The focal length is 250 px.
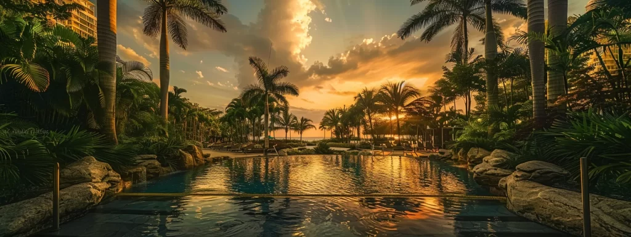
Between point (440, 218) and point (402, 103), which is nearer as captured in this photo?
point (440, 218)

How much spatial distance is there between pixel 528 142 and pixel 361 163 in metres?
9.06

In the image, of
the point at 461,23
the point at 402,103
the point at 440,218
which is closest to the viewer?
the point at 440,218

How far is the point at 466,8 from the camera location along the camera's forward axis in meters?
18.7

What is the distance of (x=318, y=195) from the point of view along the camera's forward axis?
7.25 metres

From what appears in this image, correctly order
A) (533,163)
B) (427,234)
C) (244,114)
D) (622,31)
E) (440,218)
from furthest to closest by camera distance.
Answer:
1. (244,114)
2. (622,31)
3. (533,163)
4. (440,218)
5. (427,234)

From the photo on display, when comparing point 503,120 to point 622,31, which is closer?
point 622,31

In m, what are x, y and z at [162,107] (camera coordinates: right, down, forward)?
(-10.15, -0.71, 16.38)

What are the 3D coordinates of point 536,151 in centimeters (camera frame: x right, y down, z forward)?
(666, 99, 745)

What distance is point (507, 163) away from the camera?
26.6 ft

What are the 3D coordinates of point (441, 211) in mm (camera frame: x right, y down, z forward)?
(2992, 2202, 5867)

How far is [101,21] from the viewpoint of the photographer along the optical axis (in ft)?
32.9

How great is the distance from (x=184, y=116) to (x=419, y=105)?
3490 centimetres

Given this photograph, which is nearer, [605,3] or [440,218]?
[440,218]

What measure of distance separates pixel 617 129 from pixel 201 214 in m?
8.53

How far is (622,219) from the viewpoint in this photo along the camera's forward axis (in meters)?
3.90

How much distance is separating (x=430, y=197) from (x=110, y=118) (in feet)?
39.5

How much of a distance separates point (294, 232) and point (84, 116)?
10.8 metres

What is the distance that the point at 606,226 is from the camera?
13.1ft

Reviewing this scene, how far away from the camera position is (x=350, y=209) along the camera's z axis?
6004 mm

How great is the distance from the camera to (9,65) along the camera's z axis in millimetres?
6156

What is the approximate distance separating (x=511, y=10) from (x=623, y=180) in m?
17.3

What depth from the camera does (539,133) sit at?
7.53 meters
